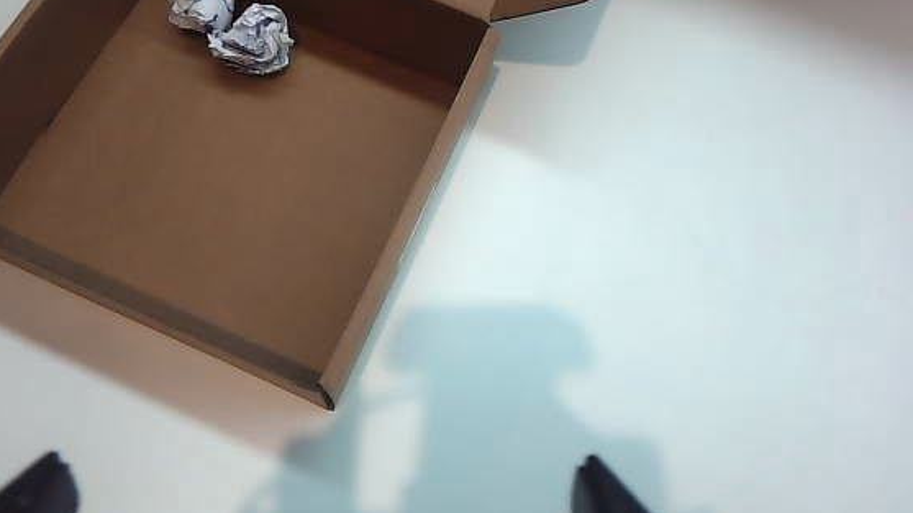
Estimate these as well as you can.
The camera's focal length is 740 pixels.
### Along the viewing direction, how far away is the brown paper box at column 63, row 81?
About 38.9 cm.

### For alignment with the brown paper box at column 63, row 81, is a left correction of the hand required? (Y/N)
Y.

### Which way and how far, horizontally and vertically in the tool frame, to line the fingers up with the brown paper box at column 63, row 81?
17.1 cm left; 7.2 cm down.

